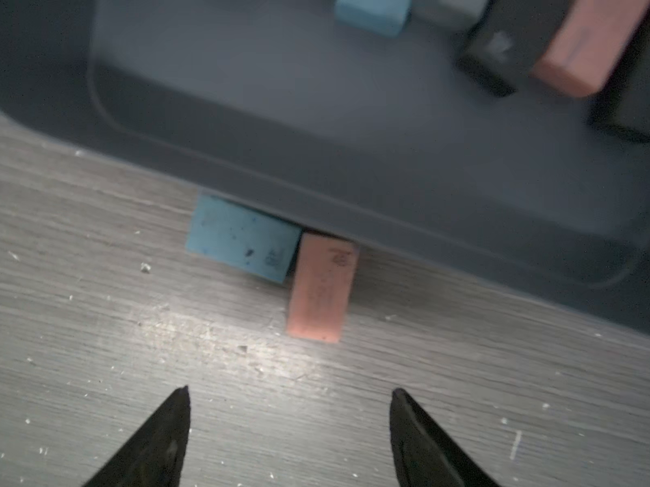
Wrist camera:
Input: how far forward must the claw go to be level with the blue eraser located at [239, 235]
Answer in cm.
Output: 4.0
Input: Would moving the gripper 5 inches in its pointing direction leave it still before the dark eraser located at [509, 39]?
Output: No.
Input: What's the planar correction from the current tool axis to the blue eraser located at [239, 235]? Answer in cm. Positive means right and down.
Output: -2.4, -4.0
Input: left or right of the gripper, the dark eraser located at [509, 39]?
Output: right
